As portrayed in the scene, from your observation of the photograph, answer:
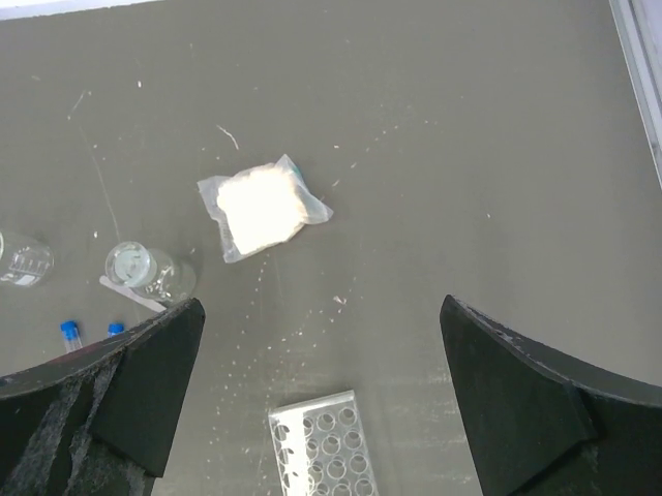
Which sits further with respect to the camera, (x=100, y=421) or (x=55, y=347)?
(x=55, y=347)

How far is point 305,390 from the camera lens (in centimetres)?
38.2

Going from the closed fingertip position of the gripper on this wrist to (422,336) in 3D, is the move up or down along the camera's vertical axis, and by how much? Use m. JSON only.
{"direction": "down", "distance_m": 0.060}

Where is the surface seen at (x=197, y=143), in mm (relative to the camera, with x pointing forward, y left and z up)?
(452, 150, 121)

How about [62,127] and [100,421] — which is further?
[62,127]

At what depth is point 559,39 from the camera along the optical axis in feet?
1.456

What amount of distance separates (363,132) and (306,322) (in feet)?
0.690

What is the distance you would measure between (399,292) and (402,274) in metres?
0.019

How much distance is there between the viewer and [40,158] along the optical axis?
46.5 centimetres

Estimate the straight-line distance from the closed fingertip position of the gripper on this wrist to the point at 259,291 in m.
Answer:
0.268

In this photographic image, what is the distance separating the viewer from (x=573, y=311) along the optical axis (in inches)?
14.87

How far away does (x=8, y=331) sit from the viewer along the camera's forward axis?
1.377 ft

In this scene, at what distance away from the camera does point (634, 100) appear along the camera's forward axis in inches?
16.55

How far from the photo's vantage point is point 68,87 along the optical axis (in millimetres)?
485

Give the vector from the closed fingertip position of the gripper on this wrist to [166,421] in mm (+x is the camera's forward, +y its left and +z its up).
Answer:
(-33, 44, -29)

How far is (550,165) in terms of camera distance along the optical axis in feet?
1.351

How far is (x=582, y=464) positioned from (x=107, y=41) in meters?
0.610

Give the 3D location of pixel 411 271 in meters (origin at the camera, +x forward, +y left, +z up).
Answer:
(0.399, -0.079, -0.019)

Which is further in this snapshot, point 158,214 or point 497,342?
point 158,214

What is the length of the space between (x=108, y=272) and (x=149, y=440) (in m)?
0.267

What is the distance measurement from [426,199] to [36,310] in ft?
1.391

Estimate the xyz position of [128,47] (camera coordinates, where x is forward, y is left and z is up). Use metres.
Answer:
(0.491, 0.247, 0.251)

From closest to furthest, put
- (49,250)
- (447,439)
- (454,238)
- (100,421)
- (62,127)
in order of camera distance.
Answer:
1. (100,421)
2. (447,439)
3. (454,238)
4. (49,250)
5. (62,127)

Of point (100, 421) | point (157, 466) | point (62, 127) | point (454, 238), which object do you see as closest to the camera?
point (100, 421)

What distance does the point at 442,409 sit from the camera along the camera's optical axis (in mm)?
368

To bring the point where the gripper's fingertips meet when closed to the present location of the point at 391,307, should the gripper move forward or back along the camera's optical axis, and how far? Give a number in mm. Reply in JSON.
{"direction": "forward", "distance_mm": 244}

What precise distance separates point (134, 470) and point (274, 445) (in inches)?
11.89
